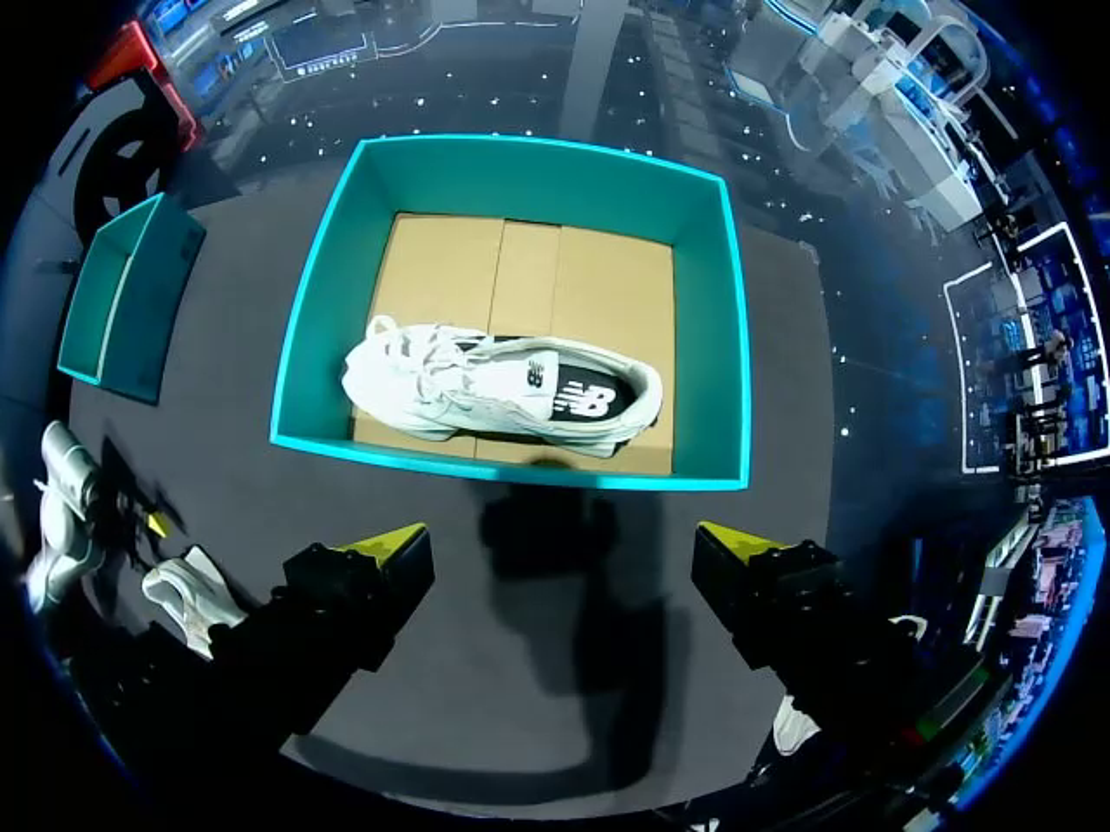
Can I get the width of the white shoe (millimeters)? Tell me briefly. The estimated width of the white shoe is 76 mm.
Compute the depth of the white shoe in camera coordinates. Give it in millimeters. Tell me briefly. The white shoe sits 279 mm from the camera.
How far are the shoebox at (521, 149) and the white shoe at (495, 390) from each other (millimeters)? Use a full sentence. Measured in 3D, the distance from the shoebox to the white shoe is 229 mm.
